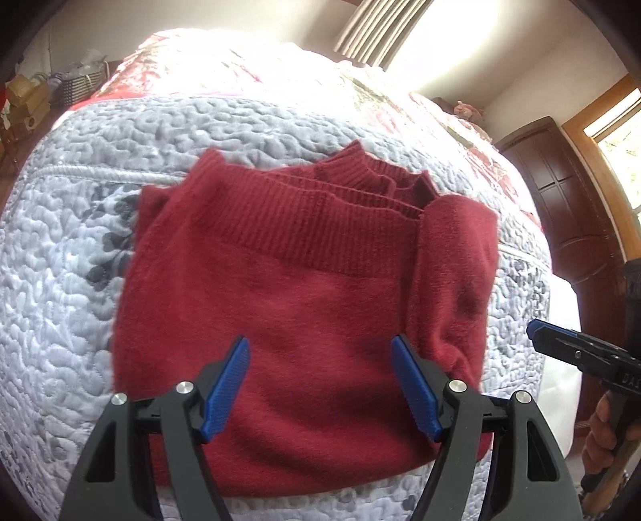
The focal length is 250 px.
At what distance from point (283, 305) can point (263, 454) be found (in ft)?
0.385

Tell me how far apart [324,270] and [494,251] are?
0.572ft

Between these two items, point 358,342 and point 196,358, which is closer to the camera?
point 196,358

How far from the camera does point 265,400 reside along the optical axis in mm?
160

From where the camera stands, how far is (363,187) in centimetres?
23.5

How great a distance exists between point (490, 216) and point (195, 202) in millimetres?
287

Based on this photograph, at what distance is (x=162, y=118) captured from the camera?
19.2 cm

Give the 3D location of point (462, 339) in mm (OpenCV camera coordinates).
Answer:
(123, 59, 181)

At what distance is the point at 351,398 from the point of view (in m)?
0.177

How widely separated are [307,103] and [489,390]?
32.31 inches

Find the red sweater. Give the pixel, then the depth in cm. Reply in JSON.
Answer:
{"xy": [305, 320], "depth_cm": 19.2}

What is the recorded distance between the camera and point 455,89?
48.04 inches

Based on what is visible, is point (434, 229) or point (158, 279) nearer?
point (158, 279)

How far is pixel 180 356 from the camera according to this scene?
0.145 metres

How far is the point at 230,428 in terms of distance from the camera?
5.48 inches

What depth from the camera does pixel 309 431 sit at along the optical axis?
0.511 feet

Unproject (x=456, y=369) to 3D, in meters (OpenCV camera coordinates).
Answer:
(0.111, 0.080, 0.166)

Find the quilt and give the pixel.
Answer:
(60, 280)

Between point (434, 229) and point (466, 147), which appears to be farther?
point (466, 147)
